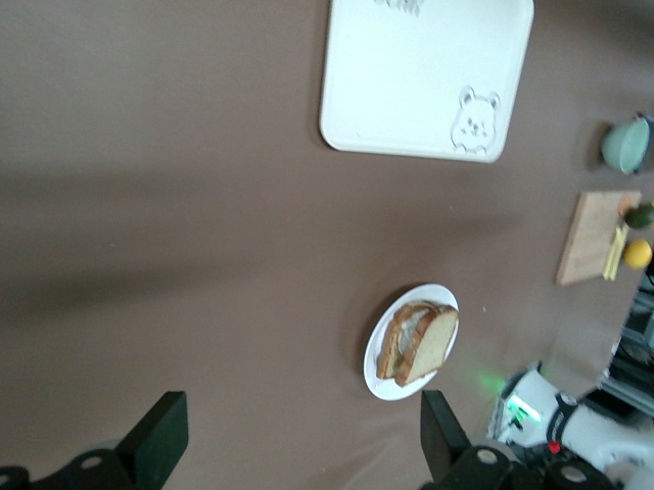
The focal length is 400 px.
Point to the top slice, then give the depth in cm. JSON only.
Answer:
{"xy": [431, 345], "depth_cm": 66.3}

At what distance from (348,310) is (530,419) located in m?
0.713

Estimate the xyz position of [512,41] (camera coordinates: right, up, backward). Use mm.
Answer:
(295, 337, -634)

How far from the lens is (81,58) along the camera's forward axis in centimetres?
34.2

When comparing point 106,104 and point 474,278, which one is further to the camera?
point 474,278

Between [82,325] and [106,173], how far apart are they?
0.531 feet

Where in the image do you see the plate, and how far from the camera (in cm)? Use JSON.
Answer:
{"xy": [378, 383], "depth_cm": 68.1}

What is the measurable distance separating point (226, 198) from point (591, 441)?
100.8 cm

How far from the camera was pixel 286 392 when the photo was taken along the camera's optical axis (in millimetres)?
602

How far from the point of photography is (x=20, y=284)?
1.208 feet

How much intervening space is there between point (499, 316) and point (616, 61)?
60.3cm

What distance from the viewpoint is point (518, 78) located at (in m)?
0.677

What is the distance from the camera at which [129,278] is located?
421 millimetres

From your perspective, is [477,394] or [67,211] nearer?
[67,211]

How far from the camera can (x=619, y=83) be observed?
2.873ft

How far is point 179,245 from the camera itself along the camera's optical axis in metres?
0.441

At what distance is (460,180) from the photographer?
2.211ft

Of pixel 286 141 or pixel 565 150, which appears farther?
pixel 565 150

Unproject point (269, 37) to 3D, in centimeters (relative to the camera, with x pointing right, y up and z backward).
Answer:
(-6.6, 23.0, -42.6)
